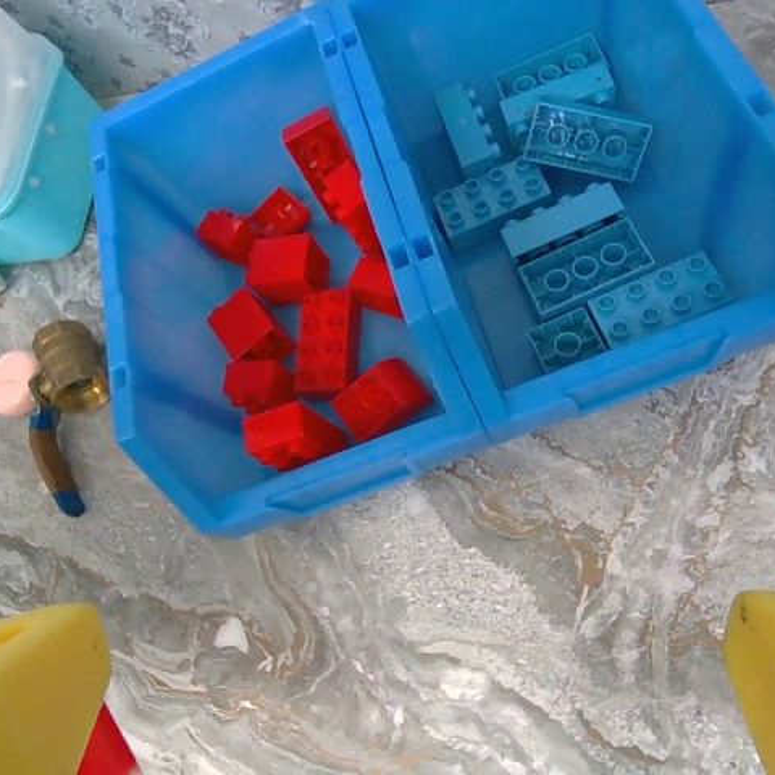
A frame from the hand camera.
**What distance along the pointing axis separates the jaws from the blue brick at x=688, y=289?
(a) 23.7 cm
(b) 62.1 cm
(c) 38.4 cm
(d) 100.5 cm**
a

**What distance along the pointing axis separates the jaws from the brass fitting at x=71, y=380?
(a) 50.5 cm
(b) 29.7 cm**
b

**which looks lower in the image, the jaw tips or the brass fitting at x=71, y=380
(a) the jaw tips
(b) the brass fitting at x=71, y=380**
a

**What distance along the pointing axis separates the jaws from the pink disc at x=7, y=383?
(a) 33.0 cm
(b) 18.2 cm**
a

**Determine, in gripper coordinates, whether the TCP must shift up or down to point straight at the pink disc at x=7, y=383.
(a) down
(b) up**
a

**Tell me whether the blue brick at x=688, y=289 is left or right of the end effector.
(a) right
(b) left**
a

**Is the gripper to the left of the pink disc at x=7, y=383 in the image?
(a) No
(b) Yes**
a

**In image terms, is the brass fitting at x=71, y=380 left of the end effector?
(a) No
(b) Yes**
b

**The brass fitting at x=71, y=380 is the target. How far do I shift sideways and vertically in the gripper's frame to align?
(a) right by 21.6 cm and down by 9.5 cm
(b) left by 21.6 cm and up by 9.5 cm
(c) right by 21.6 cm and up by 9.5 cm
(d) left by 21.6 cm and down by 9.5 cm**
d

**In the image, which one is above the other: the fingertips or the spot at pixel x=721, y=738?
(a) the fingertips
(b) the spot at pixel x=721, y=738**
a

